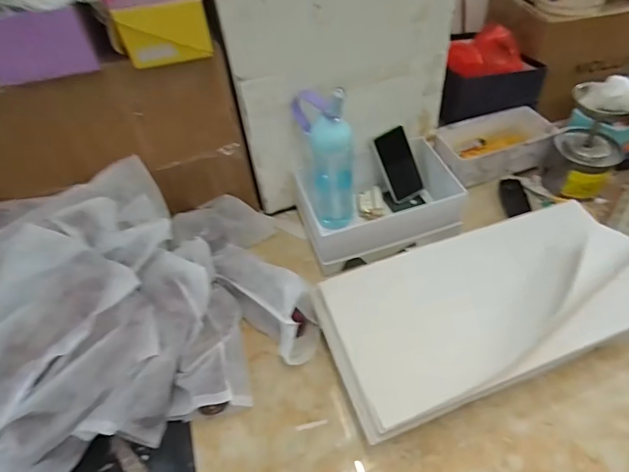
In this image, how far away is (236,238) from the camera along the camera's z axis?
2.869 ft

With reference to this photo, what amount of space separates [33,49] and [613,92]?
0.983 m

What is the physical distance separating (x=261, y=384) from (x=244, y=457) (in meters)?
0.107

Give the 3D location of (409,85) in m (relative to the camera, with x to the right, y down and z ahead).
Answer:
(0.183, -0.289, 0.814)

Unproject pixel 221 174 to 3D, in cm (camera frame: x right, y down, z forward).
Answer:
(-18.3, -12.3, 87.2)

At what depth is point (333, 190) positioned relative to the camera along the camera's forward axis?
2.925 ft

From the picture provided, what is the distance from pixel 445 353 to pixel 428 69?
51.8 cm

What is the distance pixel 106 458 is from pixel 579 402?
74.6 centimetres

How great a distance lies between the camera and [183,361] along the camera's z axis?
0.714 metres

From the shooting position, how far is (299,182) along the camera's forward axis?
0.886 meters

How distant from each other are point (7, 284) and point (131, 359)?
0.203 meters

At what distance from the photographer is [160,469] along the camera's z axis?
0.676 meters

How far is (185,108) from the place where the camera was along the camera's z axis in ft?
2.508

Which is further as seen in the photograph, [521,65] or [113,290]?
[521,65]

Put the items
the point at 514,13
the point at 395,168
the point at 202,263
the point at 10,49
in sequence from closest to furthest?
the point at 10,49 < the point at 202,263 < the point at 395,168 < the point at 514,13

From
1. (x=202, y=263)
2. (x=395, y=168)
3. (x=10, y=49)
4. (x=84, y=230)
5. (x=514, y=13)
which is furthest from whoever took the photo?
(x=514, y=13)

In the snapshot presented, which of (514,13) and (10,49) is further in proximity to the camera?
(514,13)

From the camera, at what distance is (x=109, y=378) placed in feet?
2.133

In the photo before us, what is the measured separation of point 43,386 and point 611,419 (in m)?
0.833

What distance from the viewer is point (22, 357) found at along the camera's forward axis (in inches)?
24.81

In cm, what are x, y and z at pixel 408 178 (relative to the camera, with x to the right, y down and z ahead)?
(20.7, -12.6, 93.1)

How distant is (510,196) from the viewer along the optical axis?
0.916 metres
